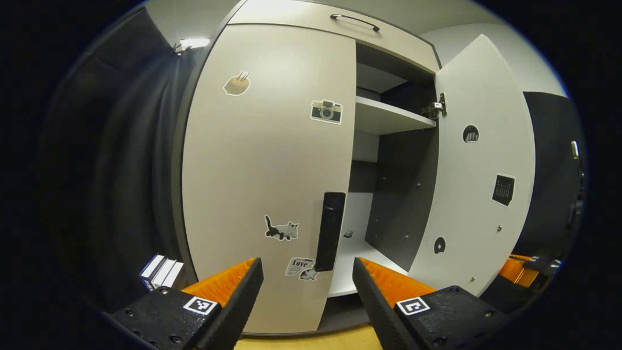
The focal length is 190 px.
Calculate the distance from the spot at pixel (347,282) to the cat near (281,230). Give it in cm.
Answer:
About 25 cm
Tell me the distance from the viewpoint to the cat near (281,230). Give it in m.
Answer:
About 0.27 m
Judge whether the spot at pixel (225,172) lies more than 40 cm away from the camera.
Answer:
Nope
